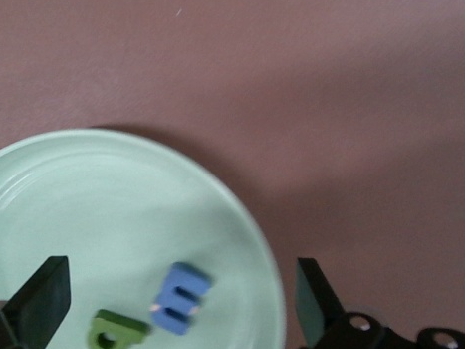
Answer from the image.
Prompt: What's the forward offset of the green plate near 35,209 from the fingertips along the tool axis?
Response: 0.060 m

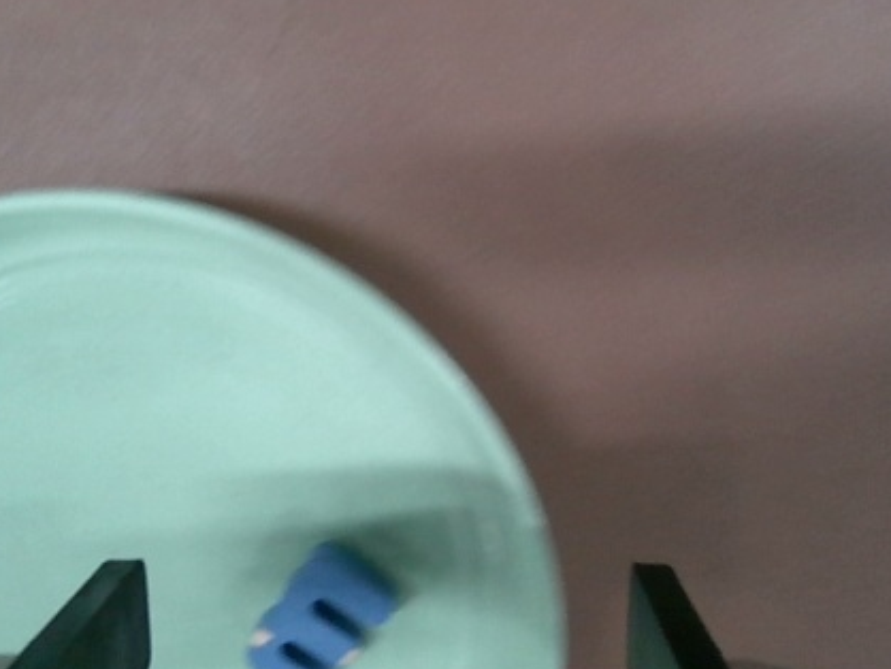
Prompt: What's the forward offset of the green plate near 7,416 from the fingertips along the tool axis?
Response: 0.037 m

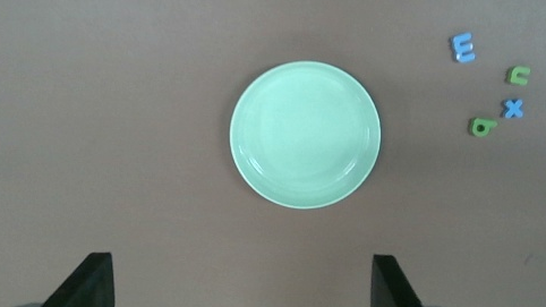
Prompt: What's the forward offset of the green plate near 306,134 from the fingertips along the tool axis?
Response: 0.442 m

